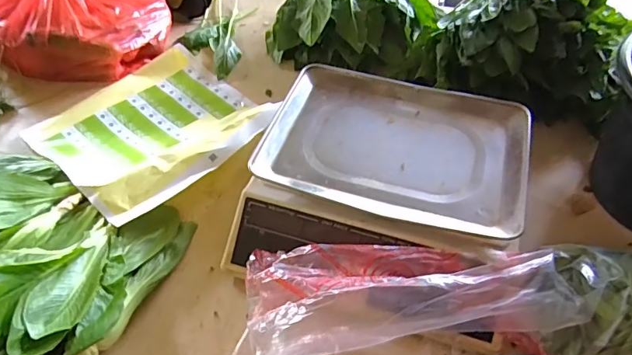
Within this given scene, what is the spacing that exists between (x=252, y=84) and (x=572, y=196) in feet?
1.842

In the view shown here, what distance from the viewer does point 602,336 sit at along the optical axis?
48.4 centimetres

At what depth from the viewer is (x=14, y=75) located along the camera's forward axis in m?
0.895

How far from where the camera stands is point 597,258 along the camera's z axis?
529 millimetres

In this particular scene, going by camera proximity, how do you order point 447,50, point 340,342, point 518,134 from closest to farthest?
point 340,342
point 518,134
point 447,50

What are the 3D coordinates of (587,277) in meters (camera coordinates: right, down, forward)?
(0.290, 0.107, 0.500)

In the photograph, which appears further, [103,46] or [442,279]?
[103,46]

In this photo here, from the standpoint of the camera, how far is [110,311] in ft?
1.708

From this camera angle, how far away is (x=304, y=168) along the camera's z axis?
0.595 meters

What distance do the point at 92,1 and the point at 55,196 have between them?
1.455ft

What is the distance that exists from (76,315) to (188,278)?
137 millimetres

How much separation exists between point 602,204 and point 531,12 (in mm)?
319

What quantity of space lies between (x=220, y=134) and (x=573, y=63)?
0.547 m

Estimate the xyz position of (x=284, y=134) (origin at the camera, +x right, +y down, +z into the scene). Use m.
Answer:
(-0.042, -0.058, 0.626)

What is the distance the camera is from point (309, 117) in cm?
65.5

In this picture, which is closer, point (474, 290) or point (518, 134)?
point (474, 290)

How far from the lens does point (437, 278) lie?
0.472 metres

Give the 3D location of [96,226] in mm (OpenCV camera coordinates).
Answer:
(-287, 64, 608)

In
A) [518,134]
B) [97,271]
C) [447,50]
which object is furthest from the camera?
[447,50]

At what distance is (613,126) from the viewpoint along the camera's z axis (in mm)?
616

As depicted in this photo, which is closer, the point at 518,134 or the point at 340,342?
the point at 340,342

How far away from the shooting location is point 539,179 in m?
0.693

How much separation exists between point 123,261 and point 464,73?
1.858 feet
